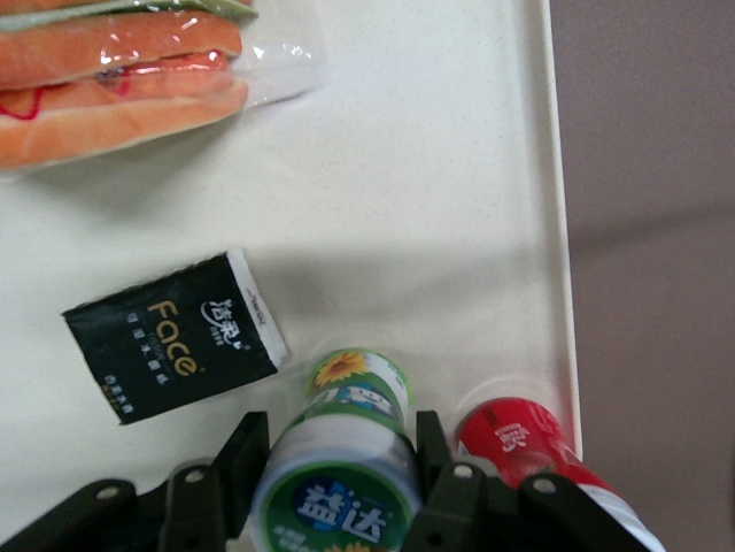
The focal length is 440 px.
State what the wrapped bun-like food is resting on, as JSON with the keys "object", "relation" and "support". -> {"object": "wrapped bun-like food", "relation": "on", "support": "pale tray"}
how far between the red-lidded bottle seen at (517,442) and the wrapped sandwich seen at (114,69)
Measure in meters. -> 0.192
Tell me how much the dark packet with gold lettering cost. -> The photo doesn't show a price, so I can't tell what it cost.
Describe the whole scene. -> A black gripper reaches over a pale tray, with a green and white container with a sunflower picture between its jaws. A black packet marked "Face" lies to the left, a bun-like food in clear wrapping is at the top left, and a container with a red top is at the lower right. A plain brownish-grey surface is visible beyond the tray's right edge.
